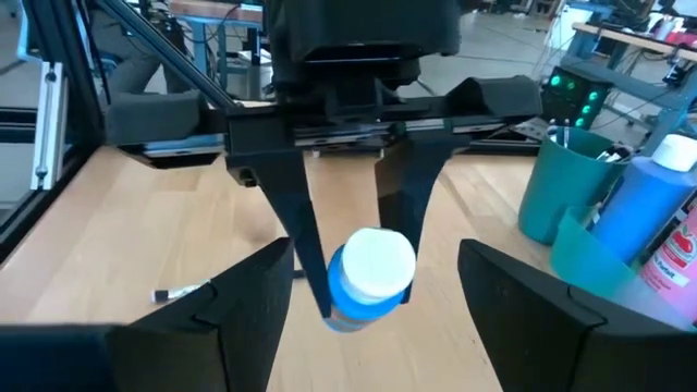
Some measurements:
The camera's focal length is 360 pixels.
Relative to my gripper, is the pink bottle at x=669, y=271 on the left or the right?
Right.

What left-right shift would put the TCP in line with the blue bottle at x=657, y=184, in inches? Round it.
Right: 10 inches.

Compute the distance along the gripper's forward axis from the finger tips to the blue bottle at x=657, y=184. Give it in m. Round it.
Roughly 0.18 meters.

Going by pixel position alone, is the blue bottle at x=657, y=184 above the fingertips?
Yes.

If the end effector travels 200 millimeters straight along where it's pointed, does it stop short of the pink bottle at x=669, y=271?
No.

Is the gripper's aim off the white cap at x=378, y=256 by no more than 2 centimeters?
Yes.

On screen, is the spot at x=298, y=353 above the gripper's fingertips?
No.

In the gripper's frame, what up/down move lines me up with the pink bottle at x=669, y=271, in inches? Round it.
Down: 4 inches.

